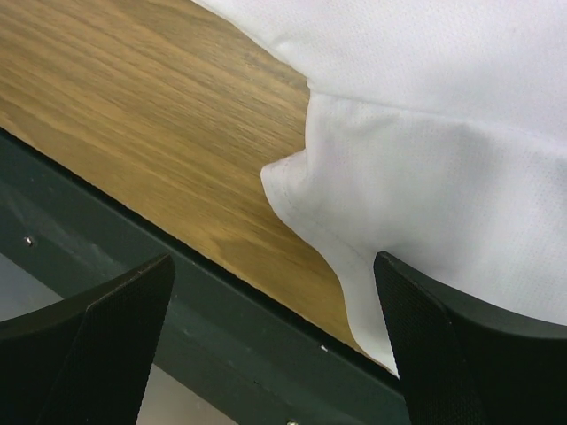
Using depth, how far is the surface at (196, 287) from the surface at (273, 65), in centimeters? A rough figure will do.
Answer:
~14 cm
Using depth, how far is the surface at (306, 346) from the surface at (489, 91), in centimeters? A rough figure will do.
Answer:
~15 cm
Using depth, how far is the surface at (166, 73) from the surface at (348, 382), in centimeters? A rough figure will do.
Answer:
~19 cm
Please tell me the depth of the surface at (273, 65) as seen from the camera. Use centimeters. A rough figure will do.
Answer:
~13 cm
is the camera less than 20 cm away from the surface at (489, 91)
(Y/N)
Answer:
Y
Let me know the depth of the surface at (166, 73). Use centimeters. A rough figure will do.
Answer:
~16 cm
